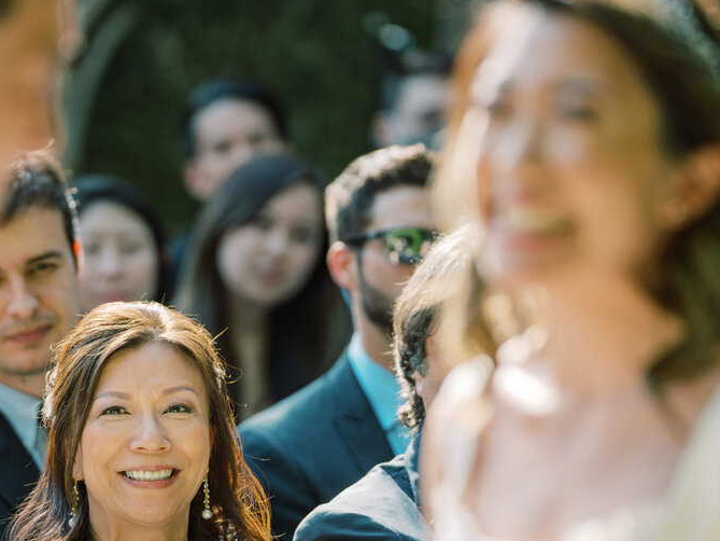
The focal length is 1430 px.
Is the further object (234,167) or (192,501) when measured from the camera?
(234,167)

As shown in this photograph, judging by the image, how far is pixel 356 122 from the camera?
31.7 ft

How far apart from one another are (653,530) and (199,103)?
5.73 meters

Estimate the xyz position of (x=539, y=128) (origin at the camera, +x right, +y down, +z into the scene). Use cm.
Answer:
(24, -19, 197)

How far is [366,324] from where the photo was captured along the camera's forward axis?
494 centimetres

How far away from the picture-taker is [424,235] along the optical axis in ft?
17.0

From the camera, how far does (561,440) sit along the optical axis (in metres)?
2.13

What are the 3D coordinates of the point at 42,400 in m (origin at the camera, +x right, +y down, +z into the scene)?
(-1.03, 0.42, 4.60)

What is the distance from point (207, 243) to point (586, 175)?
4291mm

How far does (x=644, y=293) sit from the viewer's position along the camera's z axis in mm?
2043

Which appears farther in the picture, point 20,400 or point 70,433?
point 20,400

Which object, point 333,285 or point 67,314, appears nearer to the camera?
point 67,314

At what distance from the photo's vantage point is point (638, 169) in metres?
1.96

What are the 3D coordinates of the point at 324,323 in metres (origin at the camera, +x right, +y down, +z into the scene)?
(-0.16, 0.23, 6.27)

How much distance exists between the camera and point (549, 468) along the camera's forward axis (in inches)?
83.4

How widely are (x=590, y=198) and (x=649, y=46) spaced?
222 mm

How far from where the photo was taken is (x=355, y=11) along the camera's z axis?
9741 millimetres

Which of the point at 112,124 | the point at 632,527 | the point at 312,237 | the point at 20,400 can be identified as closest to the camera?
the point at 632,527

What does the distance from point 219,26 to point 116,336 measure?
19.4ft

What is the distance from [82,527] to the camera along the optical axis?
3.81 meters

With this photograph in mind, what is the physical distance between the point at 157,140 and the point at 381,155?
14.5 ft

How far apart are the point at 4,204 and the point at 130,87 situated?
16.1 feet

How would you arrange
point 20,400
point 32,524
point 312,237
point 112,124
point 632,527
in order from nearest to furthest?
point 632,527 < point 32,524 < point 20,400 < point 312,237 < point 112,124
